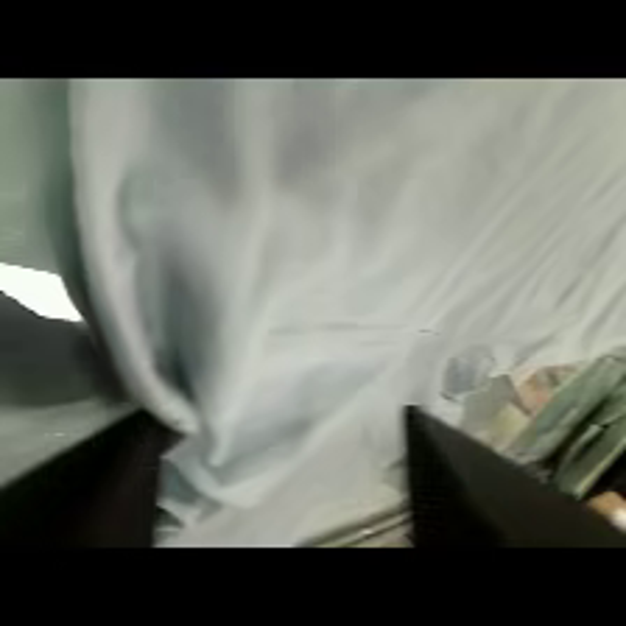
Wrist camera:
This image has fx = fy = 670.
How far into the scene is the surface at 191,135, counting from the camera? Use a full sentence. The camera sees the surface at 191,135 at a depth of 13.2 centimeters.
From the camera, how far is the surface at 20,317? Use a full sentence. Looking through the camera, the surface at 20,317 is about 13.6 centimeters away.
Checking: how far is the surface at 308,174 from my camera right now? Use a full sentence. The camera is separated from the surface at 308,174 by 16.2 centimeters.
In this image, which is closer: the surface at 166,113 or the surface at 311,188? Use a full sentence. Between the surface at 166,113 and the surface at 311,188, the one that comes first in depth is the surface at 166,113.
Can you tell how far the surface at 278,118 is from the camera? Tell me briefly. The surface at 278,118 is at a depth of 14.4 centimeters.
Report the depth value at the surface at 619,135. Use a full sentence. The distance from the camera to the surface at 619,135 is 25.8 centimeters.
